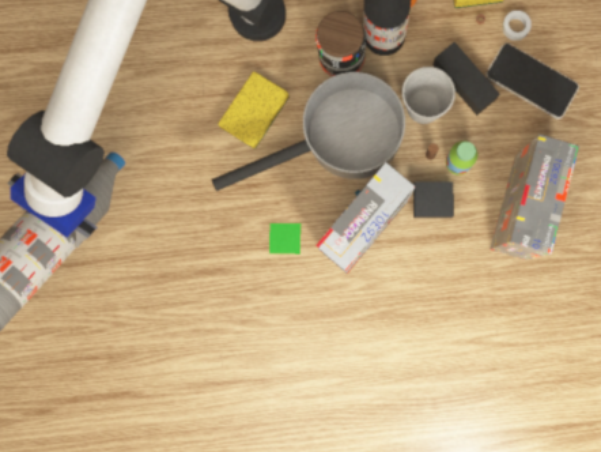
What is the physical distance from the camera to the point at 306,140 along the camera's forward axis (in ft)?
4.49

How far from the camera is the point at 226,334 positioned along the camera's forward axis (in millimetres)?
1444

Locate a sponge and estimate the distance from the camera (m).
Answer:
(253, 109), 1.446 m

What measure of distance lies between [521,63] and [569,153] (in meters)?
0.28

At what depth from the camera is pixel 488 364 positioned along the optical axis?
1.41 meters

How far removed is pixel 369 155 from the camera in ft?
4.75

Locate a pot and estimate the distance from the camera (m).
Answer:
(340, 130), 1.456 m

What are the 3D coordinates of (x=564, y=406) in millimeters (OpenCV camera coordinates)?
(452, 309, 1391)

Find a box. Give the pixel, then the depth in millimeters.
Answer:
(433,199), 1396 millimeters

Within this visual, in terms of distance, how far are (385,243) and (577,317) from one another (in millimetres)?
358

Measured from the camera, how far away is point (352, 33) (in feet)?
4.36

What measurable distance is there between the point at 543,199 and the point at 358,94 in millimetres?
405

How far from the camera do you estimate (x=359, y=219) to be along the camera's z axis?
4.087ft

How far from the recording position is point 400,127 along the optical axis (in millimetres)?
1422

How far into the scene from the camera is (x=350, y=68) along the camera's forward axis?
140.3 cm

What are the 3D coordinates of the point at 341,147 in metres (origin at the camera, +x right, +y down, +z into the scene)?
(0.074, -0.138, 1.453)

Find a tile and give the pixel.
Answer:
(284, 238)
